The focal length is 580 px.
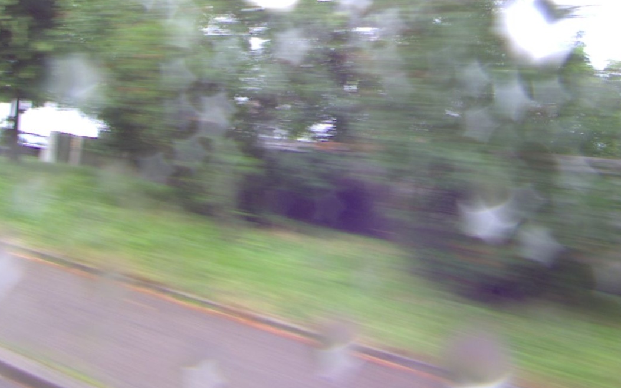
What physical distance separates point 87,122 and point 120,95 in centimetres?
208

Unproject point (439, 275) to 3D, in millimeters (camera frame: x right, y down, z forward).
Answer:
(1544, 934, 6912)

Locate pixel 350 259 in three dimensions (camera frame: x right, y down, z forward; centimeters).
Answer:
(50, 76, 710)

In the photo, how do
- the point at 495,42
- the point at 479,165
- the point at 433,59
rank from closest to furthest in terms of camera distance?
the point at 479,165, the point at 433,59, the point at 495,42

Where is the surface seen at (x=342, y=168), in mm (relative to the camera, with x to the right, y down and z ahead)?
(582, -426, 10113)

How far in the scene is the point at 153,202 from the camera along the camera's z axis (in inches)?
432

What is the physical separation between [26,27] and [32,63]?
2.78 m

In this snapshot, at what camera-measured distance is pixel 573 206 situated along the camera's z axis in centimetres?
524

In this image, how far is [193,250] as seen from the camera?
7.05 meters

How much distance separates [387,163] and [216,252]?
2.47 m

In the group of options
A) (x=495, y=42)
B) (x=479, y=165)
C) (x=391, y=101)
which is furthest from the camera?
(x=495, y=42)

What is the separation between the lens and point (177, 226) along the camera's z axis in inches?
327

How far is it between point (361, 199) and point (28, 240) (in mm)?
6091

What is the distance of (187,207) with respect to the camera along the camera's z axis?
10.4 m

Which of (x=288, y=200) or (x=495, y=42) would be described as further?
(x=288, y=200)

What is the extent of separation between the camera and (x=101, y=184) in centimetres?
1204

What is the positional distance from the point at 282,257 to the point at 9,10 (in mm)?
7520

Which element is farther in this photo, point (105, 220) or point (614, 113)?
point (105, 220)

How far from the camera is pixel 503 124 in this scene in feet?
18.9

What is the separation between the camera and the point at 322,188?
33.3 ft

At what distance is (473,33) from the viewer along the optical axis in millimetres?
5014

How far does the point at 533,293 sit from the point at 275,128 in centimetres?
434

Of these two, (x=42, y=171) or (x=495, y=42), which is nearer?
(x=495, y=42)
